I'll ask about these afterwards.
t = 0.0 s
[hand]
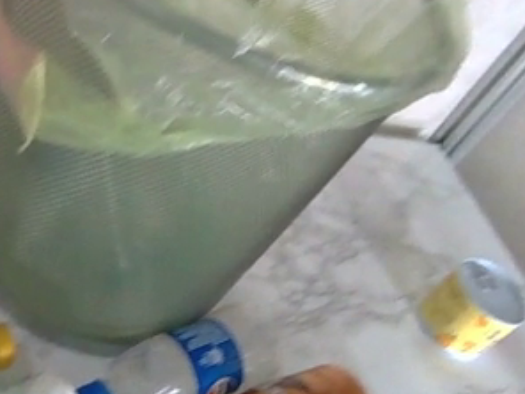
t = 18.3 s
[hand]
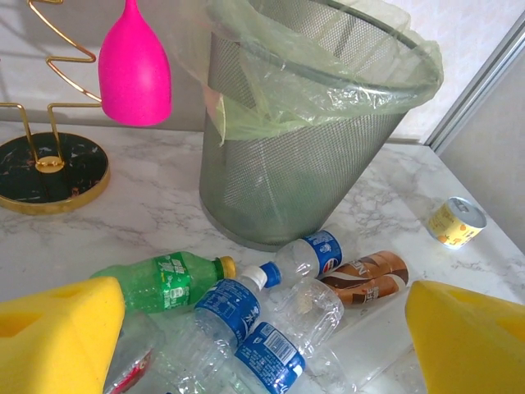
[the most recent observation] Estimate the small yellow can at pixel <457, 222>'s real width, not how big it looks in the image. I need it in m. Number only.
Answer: 0.093
